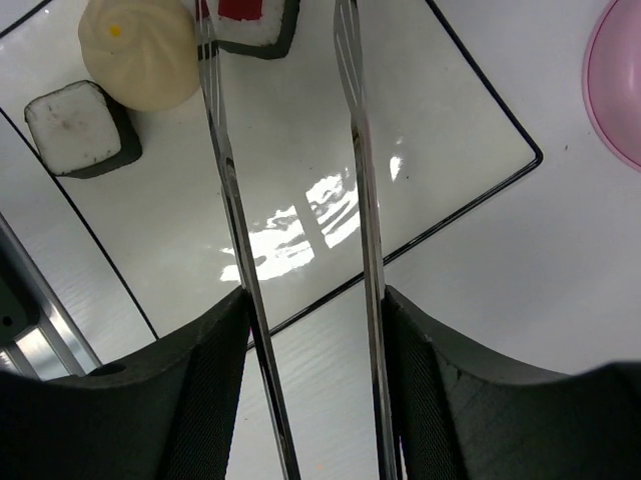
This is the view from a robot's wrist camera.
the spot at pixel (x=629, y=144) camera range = 183 mm
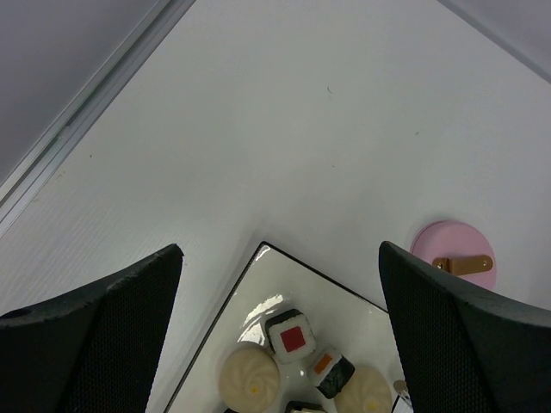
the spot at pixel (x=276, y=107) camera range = 404 mm
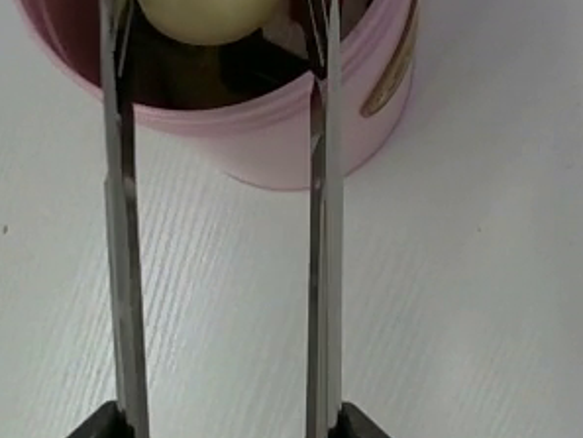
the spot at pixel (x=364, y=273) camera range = 335 mm
